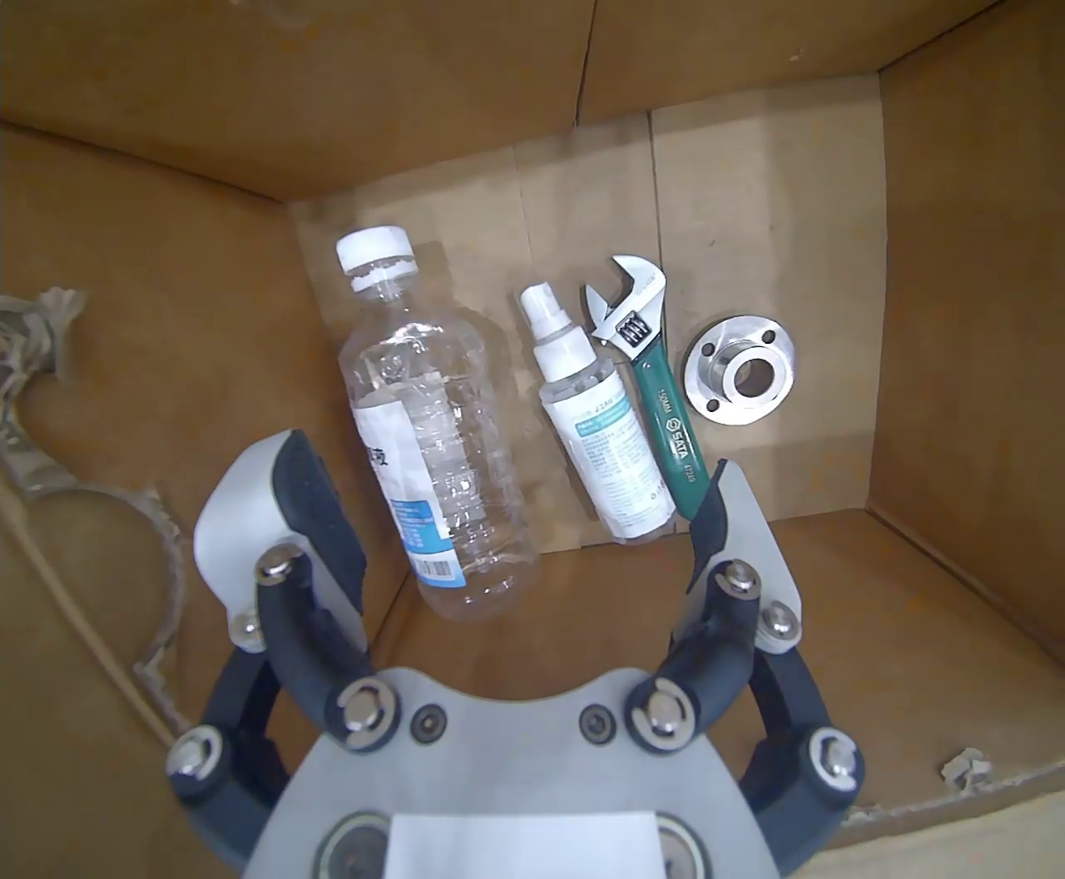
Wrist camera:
Operator: A crop window starts centred on the image; to bring it closer to the round metal flange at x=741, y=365, should it slide left or right?
Robot: right
Operator: Starting from the centre of the picture, which direction leads toward the round metal flange, left or right?
Robot: right
